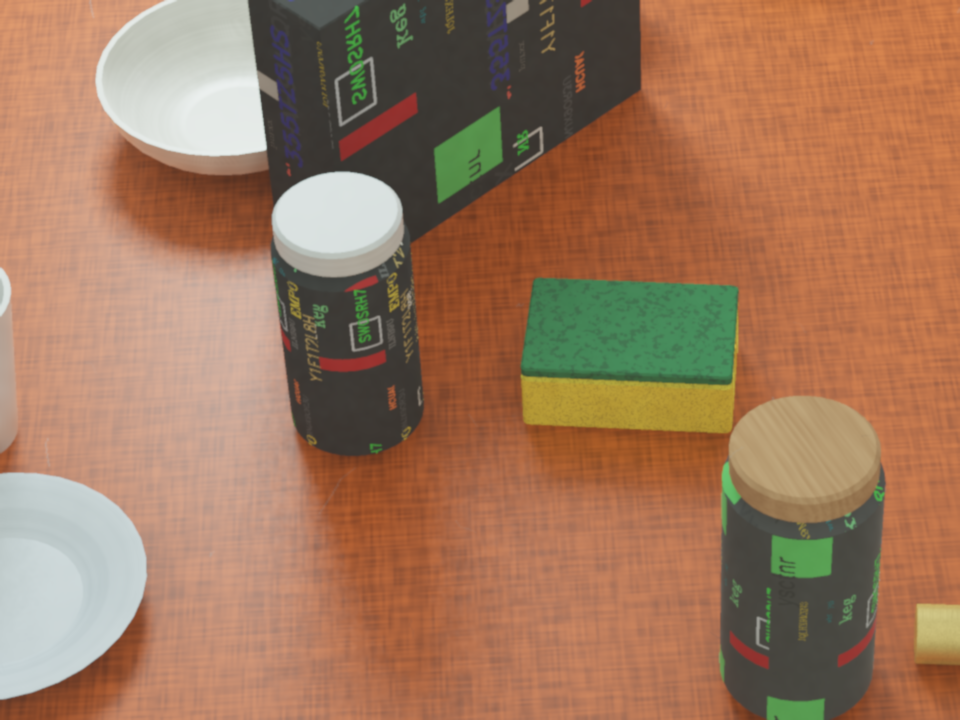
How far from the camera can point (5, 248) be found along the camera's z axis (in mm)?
1570

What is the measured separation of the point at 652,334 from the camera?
144.3 cm

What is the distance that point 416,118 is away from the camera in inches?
59.35

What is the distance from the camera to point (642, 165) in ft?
5.230

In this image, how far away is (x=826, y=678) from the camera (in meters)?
1.290

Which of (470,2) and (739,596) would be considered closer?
(739,596)

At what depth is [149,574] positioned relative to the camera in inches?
55.10

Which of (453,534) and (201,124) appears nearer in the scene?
(453,534)

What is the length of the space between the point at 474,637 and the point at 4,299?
0.902 feet

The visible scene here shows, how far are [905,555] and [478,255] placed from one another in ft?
0.968

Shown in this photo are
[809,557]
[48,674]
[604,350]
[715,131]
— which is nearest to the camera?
[809,557]

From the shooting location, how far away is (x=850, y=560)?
124.2 cm

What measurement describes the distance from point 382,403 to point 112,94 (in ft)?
0.971

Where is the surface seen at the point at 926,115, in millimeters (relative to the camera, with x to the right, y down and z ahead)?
(241, -132, 1613)

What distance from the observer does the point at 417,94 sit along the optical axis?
1.498 meters

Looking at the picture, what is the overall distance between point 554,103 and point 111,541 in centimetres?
36.0

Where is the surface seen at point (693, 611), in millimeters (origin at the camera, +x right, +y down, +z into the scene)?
(98, 115, 1367)
